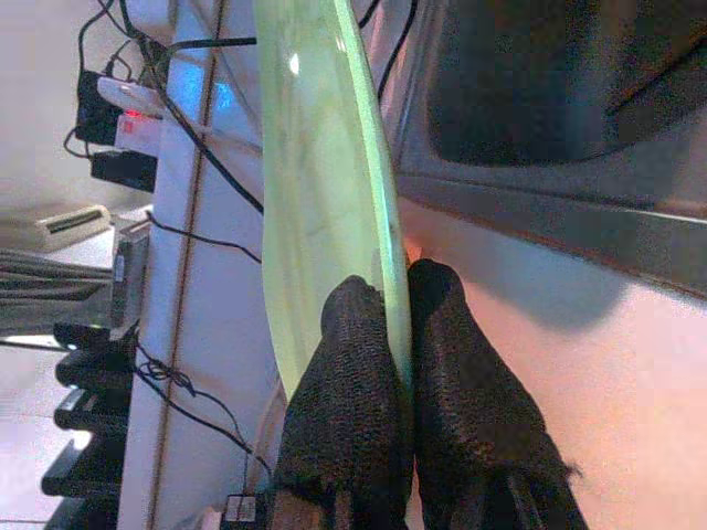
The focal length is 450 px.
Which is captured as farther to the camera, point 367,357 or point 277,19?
point 277,19

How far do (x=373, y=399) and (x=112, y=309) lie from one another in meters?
0.464

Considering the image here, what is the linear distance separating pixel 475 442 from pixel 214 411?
55.1 centimetres

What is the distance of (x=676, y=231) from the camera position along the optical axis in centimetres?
13.0

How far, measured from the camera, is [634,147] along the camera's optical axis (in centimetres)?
15.2

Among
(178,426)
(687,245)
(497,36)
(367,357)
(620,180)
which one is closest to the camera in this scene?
(367,357)

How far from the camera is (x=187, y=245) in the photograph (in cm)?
48.5

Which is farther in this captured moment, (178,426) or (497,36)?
(178,426)

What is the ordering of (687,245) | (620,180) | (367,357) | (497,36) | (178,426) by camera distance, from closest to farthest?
(367,357) → (687,245) → (620,180) → (497,36) → (178,426)

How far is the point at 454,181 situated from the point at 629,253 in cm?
17.1

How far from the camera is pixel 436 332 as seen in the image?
7.1 centimetres

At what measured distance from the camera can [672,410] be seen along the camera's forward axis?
122mm

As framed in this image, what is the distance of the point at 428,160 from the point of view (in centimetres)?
37.3

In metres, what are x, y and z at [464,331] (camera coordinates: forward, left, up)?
(0.071, -0.017, -0.010)

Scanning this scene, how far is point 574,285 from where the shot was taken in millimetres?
170

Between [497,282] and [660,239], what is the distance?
0.096 metres

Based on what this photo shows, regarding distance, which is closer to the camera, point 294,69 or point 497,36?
point 294,69

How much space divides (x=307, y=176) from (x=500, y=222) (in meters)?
0.107

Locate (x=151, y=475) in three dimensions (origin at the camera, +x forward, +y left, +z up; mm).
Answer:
(541, 250, -251)

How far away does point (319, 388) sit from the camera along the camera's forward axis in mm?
67

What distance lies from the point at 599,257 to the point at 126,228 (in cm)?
44.3

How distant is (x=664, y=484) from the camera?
12.1 cm

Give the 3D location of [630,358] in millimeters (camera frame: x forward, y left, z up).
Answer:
(138, -85, -28)
